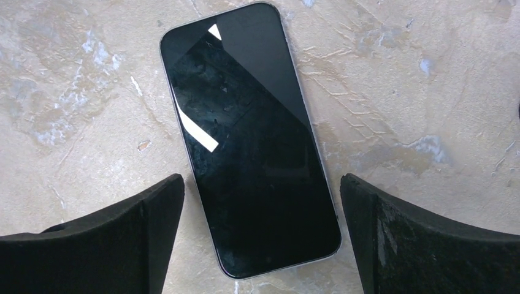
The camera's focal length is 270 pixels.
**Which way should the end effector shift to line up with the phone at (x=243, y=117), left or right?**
left

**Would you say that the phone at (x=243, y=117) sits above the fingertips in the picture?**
yes

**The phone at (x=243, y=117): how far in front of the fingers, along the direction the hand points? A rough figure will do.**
29 millimeters

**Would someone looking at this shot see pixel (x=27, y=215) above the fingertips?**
no

